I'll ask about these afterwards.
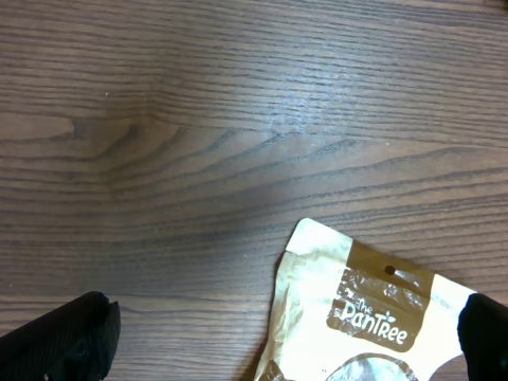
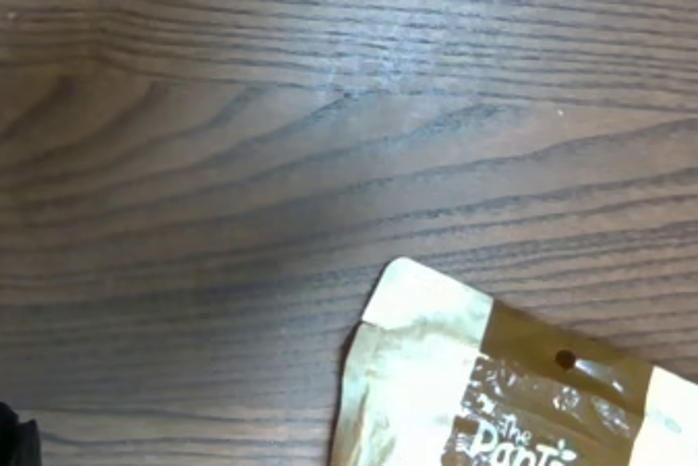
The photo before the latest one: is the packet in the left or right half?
Right
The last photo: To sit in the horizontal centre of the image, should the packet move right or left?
Left
